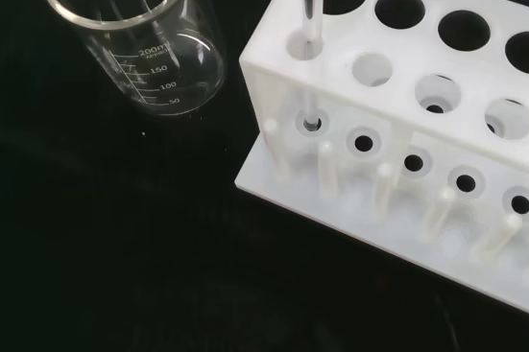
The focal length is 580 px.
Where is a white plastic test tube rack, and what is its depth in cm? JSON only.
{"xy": [476, 127], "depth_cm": 22.6}
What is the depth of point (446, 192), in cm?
23.5
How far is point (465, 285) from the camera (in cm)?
28.7
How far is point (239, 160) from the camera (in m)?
0.320
